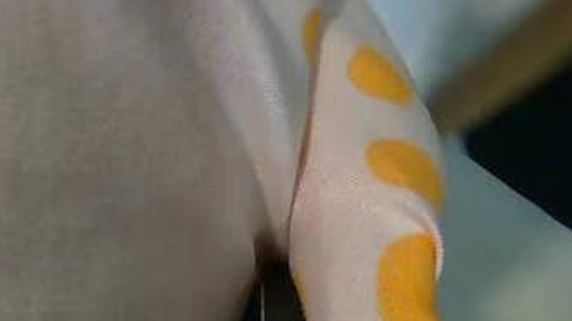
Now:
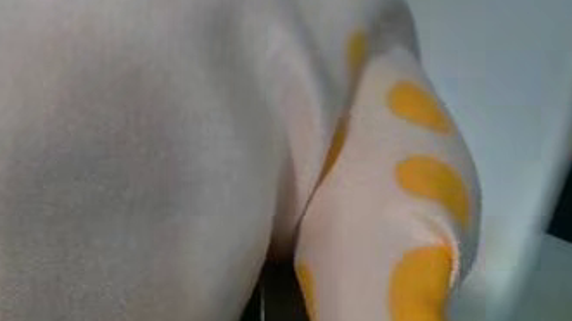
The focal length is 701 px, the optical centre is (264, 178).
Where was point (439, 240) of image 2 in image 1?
moved
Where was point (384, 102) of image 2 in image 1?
moved
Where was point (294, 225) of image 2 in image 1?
moved
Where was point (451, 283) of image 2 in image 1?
on the gripper
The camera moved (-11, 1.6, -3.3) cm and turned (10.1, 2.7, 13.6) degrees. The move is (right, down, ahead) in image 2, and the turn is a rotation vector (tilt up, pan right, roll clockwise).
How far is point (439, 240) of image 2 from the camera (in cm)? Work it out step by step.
Same point in image 1: it moved, so can't triangulate
Estimated depth ≈ 7.8 cm
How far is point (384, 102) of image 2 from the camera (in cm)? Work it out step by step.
Same point in image 1: it moved, so can't triangulate
Estimated depth ≈ 9.8 cm
